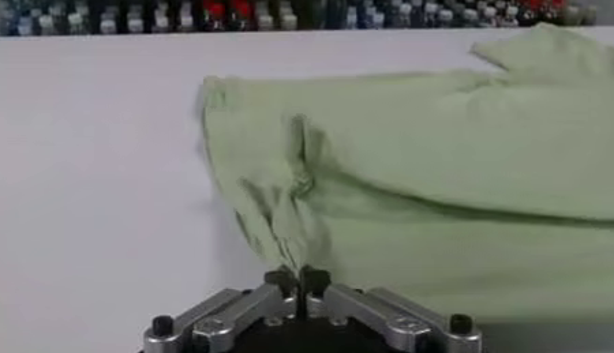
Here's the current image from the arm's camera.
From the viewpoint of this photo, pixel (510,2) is 58 inches away.
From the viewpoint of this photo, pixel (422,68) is 20 inches away.
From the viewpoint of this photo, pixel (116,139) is 14 inches away.
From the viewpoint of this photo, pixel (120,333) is 9 inches away.
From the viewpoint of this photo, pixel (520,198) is 12 inches away.
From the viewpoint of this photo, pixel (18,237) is 10 inches away.
